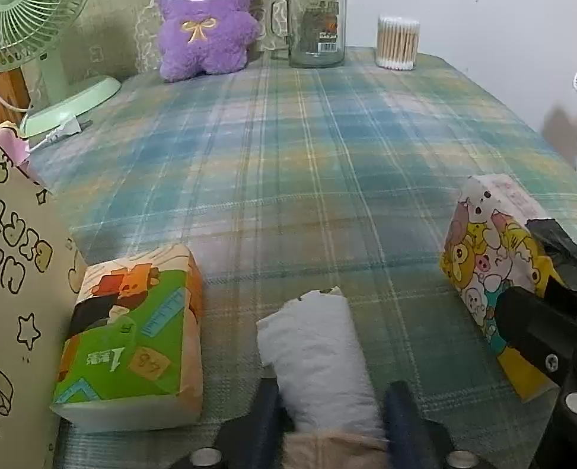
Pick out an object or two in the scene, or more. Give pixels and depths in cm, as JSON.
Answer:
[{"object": "plaid worktop", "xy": [326, 166], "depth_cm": 23.6}]

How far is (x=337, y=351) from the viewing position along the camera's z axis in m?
0.109

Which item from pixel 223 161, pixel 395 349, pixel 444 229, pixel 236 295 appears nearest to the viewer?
pixel 395 349

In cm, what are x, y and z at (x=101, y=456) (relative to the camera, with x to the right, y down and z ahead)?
(-7.3, 7.7, 10.4)

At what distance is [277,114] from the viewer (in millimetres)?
313

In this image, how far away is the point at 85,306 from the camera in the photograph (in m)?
0.129

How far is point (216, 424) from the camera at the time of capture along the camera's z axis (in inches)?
4.48

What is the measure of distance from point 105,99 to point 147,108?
135 mm

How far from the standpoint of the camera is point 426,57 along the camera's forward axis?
49.8cm

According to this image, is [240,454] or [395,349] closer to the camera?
[240,454]

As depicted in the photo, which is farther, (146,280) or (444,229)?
(444,229)

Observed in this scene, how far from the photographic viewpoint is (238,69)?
0.453m

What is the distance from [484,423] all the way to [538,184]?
191 millimetres

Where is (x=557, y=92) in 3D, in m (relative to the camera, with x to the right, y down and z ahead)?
(0.508, -0.311, 0.539)

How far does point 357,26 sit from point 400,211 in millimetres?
441

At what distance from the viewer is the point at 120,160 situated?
0.277 meters

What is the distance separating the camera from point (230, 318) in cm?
14.9

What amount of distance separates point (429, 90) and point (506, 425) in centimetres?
35.9
